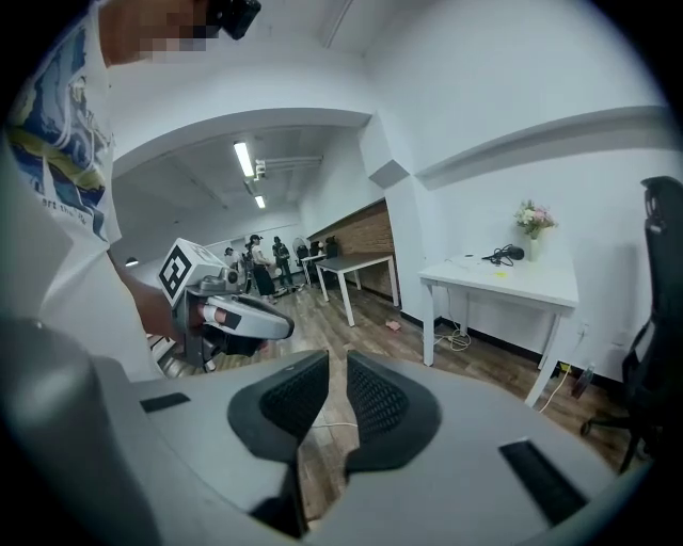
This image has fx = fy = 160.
In this picture, how far from the camera is the spot at pixel (383, 293)?
~2.66m.

Quick one: the spot at pixel (305, 246) nearer the lens than the spot at pixel (375, 231)?
Nope.

Could you estimate how far the spot at pixel (359, 262) is from the camera?
~2.12m.

